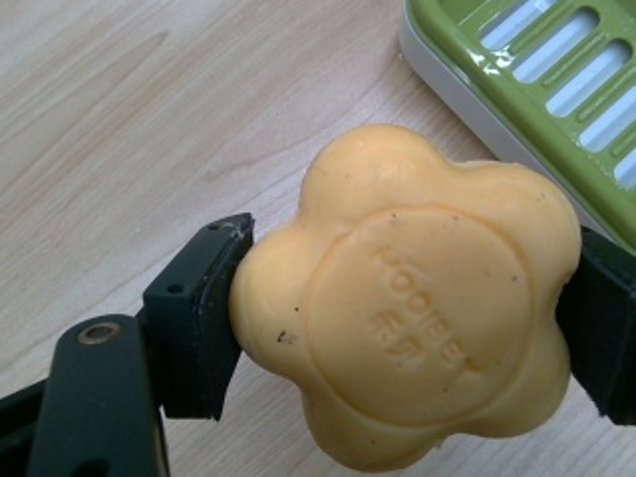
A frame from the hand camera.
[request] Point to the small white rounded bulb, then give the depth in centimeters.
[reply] I don't see the small white rounded bulb anywhere in the frame.
